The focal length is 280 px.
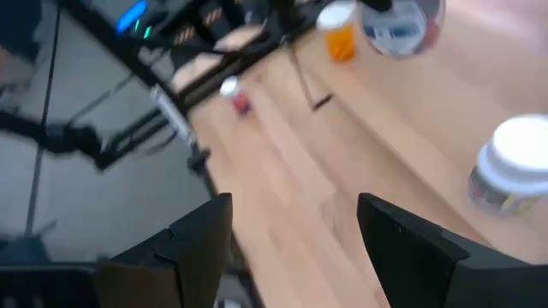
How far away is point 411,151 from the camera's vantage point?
0.997 feet

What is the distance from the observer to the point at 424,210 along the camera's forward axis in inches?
15.98

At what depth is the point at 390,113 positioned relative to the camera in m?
0.34

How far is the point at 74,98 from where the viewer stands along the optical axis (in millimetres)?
2898

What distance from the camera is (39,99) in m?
3.22

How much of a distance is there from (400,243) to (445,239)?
0.01 m

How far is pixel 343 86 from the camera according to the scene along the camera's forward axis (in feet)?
1.26

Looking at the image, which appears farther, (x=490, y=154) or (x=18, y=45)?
(x=18, y=45)

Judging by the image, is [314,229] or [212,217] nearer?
[212,217]

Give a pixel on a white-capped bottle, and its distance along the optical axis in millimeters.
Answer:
(514, 171), 184 millimeters

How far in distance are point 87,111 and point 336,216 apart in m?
2.93

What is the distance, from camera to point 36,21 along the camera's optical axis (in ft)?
13.24

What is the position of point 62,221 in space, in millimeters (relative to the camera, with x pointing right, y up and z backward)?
(-1508, -473, -2001)

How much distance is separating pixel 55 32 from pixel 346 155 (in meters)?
5.22

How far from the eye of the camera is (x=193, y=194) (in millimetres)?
1665

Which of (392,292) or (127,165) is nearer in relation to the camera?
(392,292)

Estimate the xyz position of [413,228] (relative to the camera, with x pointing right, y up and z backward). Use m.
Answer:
(0.038, -0.019, -0.075)

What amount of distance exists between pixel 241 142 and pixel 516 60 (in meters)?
0.46
